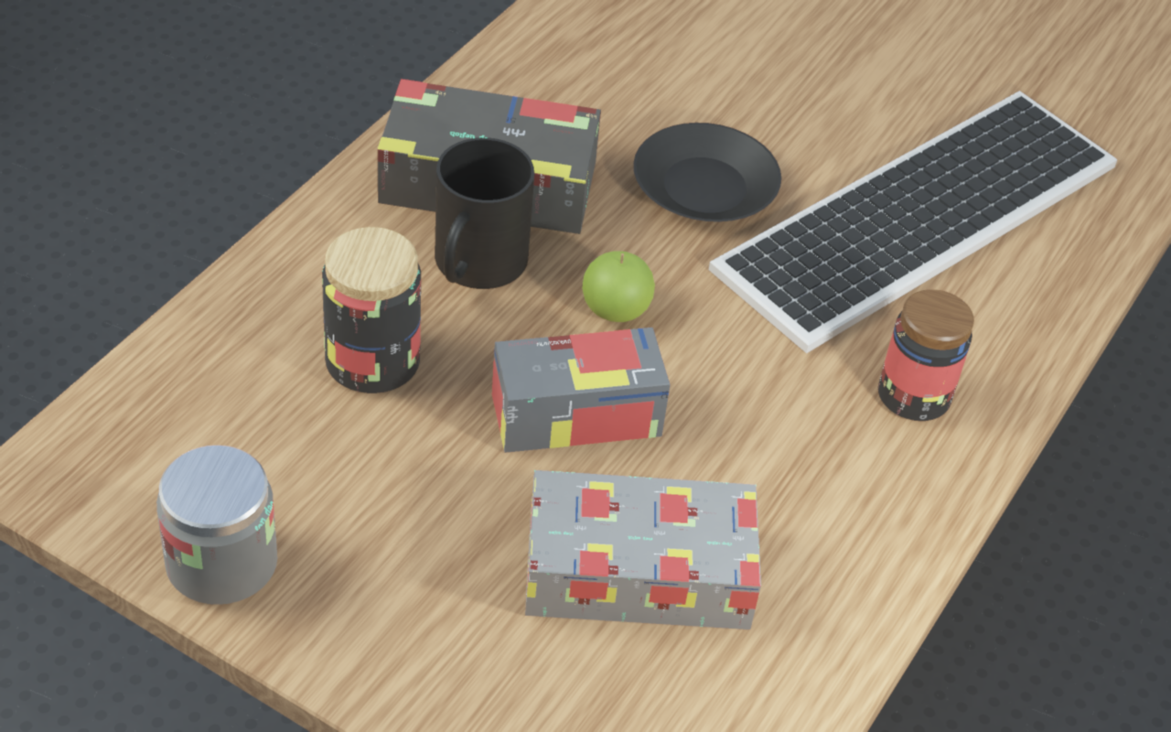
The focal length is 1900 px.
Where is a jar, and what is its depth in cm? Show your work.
Location: (926, 355)
Opposite edges: (908, 419), (945, 290)
Size in pixels = √((945 - 908)² + (419 - 290)²) = 134 px
True size ≈ 11.7 cm
Depth = focal length × true size / size in pixels = 1900 × 11.7 / 134 = 165.9 cm
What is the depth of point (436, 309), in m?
1.694
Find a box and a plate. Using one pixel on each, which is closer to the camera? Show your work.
Box: at (579, 389), depth ≈ 155.1 cm
Plate: at (707, 172), depth ≈ 184.2 cm
Compare the depths: 155.1 < 184.2
Answer: box
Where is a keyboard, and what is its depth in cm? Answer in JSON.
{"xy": [909, 220], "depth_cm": 179.7}
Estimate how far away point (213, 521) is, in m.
1.393
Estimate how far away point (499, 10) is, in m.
3.038
